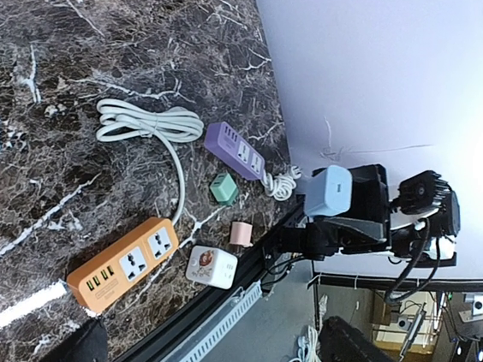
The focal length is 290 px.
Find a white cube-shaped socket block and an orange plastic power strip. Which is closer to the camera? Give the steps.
White cube-shaped socket block: at (212, 266), depth ≈ 42.8 cm
Orange plastic power strip: at (117, 268), depth ≈ 32.4 cm
Depths: 32.4 < 42.8
Closer to the camera: orange plastic power strip
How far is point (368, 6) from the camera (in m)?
0.602
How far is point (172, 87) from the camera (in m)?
0.448
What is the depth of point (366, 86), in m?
0.673
